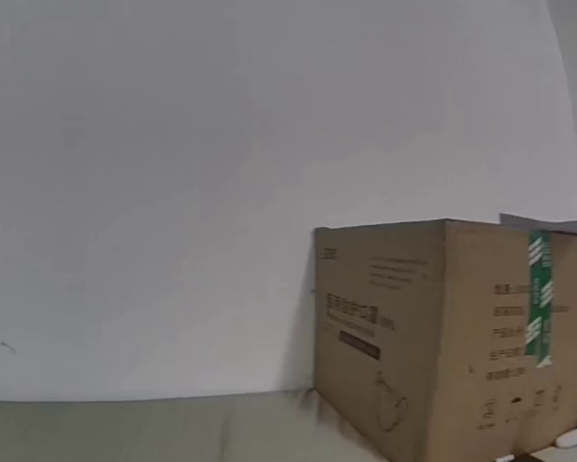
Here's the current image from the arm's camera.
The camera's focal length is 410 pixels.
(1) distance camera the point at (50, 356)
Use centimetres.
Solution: I'd estimate 97.3 cm.
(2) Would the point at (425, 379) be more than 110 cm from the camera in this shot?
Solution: no
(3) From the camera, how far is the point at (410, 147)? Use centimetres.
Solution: 136.7 cm.
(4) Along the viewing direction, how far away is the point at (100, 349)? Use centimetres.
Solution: Approximately 102.3 cm.
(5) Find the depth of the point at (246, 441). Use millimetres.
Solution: It's roughly 818 mm from the lens.
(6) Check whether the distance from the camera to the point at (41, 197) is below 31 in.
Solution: no
